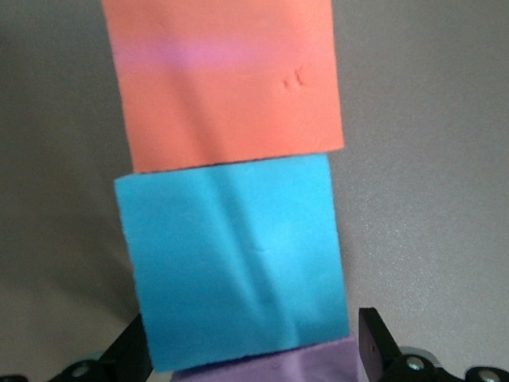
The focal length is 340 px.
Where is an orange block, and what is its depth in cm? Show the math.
Position in the image: (224, 60)
Edge pixels: (118, 75), (335, 56)
Size in the image = sqrt((335 - 118)**2 + (75 - 56)**2) = 218 px
Physical size ~ 5.9 cm
Depth = focal length * physical size / size in the image = 340 * 5.9 / 218 = 9.2 cm
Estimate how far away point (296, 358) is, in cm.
10.4
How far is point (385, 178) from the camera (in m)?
0.16
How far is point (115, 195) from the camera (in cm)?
15.0
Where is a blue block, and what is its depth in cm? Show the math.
Position in the image: (234, 253)
Edge pixels: (134, 275), (338, 249)
Size in the image = sqrt((338 - 134)**2 + (275 - 249)**2) = 206 px
Physical size ~ 5.9 cm
Depth = focal length * physical size / size in the image = 340 * 5.9 / 206 = 9.7 cm
